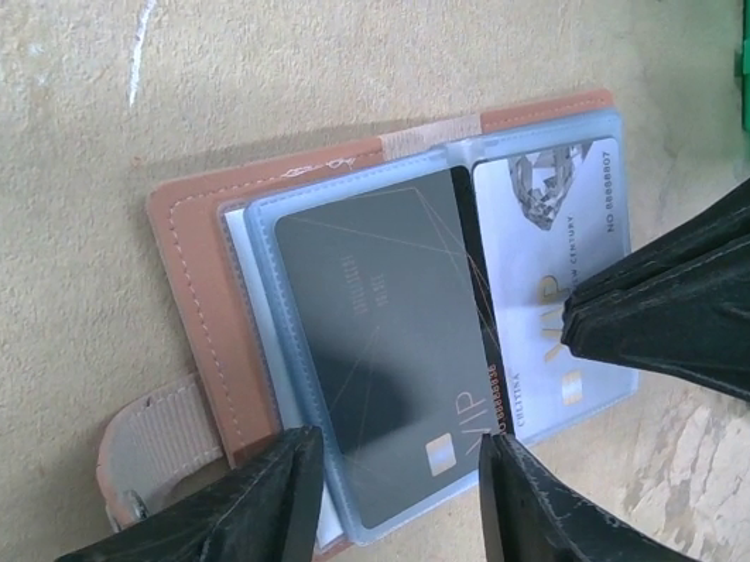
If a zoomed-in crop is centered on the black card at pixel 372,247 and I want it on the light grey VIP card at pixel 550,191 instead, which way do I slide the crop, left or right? right
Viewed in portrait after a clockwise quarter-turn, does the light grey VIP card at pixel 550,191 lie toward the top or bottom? bottom
